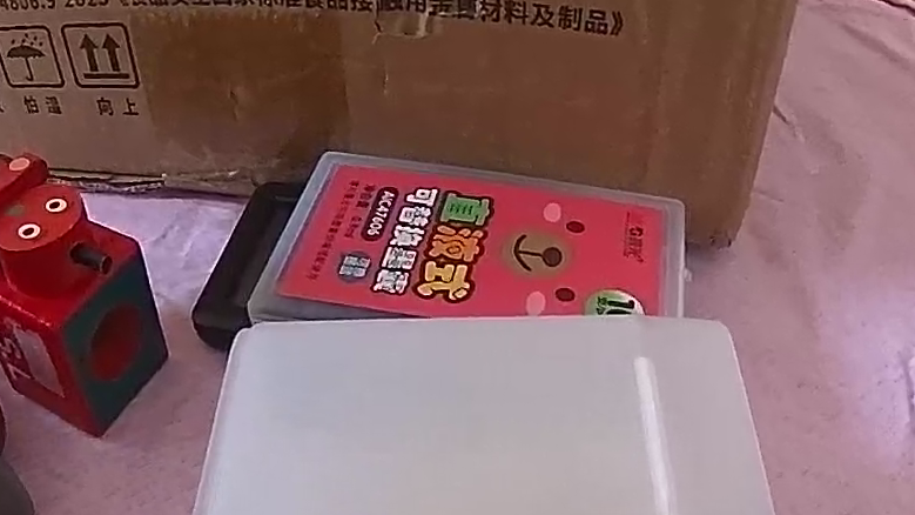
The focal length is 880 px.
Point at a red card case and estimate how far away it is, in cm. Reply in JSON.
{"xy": [490, 253], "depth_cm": 18.6}
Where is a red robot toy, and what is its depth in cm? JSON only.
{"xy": [51, 283], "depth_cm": 15.3}
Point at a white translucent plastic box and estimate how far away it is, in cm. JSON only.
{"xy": [485, 506], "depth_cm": 12.1}
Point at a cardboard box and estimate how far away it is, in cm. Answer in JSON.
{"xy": [338, 35], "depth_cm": 18.5}
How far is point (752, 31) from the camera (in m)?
0.167
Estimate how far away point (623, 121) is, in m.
0.190
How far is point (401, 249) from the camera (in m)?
0.186
